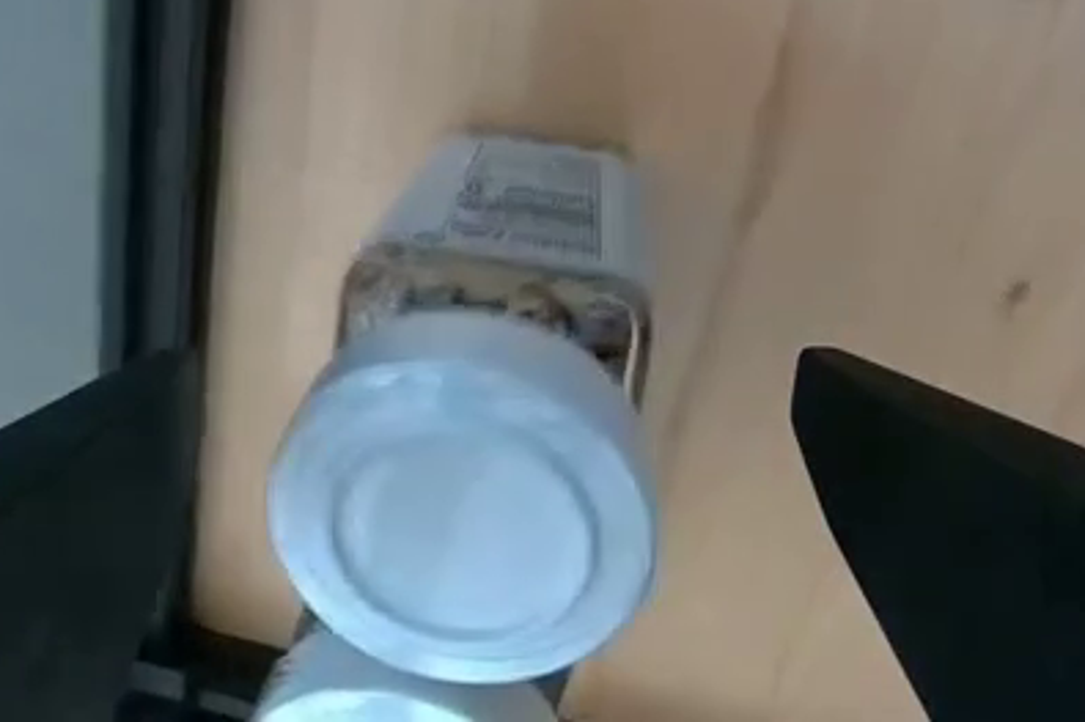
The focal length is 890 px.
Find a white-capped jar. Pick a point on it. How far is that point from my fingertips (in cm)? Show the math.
Where the fingertips would meet: pixel (509, 392), depth ≈ 11.0 cm
White-capped jar: pixel (460, 487), depth ≈ 9.5 cm
Ahead = object depth - fingertip depth = 9.5 - 11.0 = -1.5 cm
Right of the fingertips ≈ -0.7 cm
Down from the fingertips ≈ 0.8 cm
Total distance = sqrt(ahead^2 + right^2 + down^2) = sqrt((-1.5)^2 + (-0.7)^2 + 0.8^2) = 1.8 cm
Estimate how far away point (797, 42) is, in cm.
17.2
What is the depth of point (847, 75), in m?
0.172
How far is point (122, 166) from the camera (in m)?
0.187
